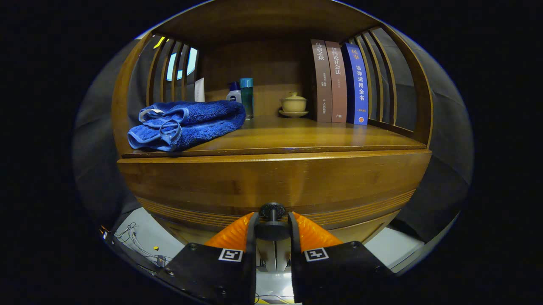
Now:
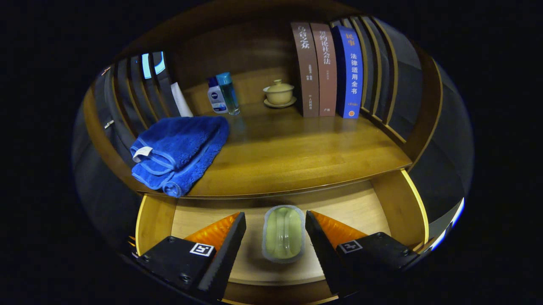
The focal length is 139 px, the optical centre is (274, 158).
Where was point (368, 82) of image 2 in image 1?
[371, 93]
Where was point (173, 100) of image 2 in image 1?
[193, 95]
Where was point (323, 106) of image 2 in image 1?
[335, 112]
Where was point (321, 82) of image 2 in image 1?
[334, 89]
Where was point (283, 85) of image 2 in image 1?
[298, 97]
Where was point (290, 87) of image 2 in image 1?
[304, 98]
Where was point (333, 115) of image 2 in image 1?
[344, 122]
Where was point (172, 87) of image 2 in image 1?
[197, 83]
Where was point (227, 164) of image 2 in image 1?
[240, 135]
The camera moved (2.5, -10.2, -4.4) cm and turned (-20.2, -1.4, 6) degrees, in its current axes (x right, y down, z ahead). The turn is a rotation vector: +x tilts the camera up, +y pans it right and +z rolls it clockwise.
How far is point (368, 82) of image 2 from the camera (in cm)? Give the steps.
In image 1: (371, 93)
Lens distortion: too large to triangulate
Depth by eye ~ 20.8 cm
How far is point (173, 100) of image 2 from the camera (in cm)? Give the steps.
In image 1: (193, 95)
Lens distortion: too large to triangulate
Depth by eye ~ 29.6 cm
